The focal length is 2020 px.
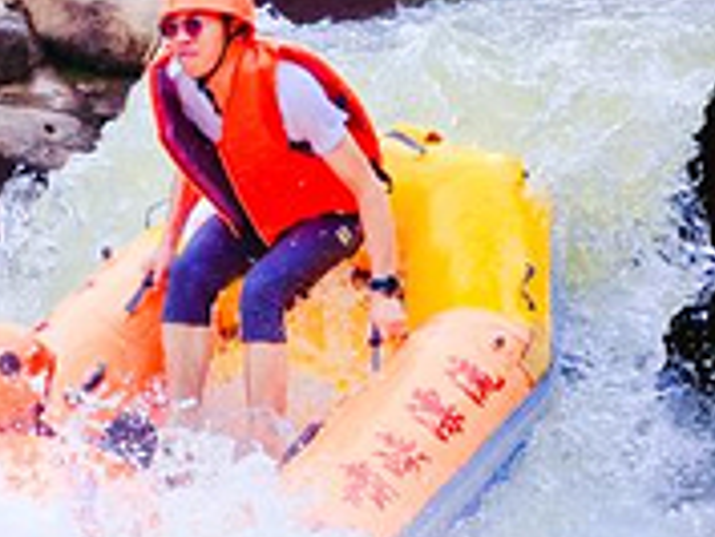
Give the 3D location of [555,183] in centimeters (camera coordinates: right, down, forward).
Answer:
(64, -28, 665)

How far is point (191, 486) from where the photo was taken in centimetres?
426

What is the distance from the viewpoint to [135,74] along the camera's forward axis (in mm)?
7443

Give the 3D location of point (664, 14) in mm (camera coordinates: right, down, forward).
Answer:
(1254, -1044, 8354)

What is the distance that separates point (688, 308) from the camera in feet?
21.6

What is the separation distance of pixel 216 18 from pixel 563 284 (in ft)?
6.06

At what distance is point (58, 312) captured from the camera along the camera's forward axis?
5110 millimetres

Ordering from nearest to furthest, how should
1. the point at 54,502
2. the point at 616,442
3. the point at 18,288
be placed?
the point at 54,502, the point at 616,442, the point at 18,288

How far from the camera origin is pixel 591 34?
305 inches

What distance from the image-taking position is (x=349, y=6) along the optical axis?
28.4 ft

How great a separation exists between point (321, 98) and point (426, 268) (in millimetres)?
662

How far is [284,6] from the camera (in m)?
8.38

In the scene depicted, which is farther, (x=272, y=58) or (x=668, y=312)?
(x=668, y=312)

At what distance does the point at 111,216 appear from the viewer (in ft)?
22.4

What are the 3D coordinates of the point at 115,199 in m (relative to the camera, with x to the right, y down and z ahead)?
(-0.83, -0.23, 6.87)

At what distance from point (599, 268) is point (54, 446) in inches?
101

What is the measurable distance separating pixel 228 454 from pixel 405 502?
0.45 metres

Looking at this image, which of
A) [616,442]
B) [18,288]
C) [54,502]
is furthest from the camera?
[18,288]

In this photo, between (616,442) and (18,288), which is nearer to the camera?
(616,442)

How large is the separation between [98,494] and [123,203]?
2773 mm

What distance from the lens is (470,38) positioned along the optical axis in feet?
25.3

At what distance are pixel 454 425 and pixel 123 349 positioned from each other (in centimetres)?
92
